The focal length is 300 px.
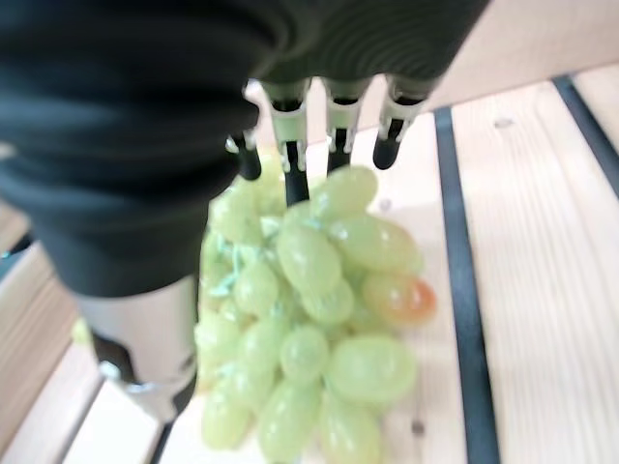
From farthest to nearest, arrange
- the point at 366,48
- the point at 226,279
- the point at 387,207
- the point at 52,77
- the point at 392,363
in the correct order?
the point at 387,207
the point at 226,279
the point at 392,363
the point at 366,48
the point at 52,77

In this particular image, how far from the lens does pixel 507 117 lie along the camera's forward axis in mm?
222

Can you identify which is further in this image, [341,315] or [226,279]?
[226,279]

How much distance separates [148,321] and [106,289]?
12 mm

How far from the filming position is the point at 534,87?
228 mm

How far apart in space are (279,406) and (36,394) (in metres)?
0.22

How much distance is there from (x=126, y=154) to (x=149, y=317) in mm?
39

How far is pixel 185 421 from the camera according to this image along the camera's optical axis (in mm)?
175

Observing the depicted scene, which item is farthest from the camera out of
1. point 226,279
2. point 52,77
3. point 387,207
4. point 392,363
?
point 387,207

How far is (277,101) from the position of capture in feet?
0.40

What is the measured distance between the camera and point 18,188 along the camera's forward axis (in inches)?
1.88

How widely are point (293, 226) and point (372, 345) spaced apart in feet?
0.19

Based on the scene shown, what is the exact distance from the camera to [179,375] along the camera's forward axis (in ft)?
0.27

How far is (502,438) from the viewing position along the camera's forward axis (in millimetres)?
117

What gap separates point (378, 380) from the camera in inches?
4.56

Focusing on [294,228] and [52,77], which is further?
[294,228]

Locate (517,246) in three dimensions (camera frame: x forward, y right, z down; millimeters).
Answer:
(163, 119, 0)

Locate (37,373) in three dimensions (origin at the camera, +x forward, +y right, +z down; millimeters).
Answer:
(234, -198, 98)

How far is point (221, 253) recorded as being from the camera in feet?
0.53

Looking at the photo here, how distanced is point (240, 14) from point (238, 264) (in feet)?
0.38

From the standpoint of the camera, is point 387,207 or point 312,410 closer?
point 312,410

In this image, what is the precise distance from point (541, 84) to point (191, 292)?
0.29 metres

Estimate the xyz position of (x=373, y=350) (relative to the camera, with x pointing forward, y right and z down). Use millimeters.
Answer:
(121, 31, 41)
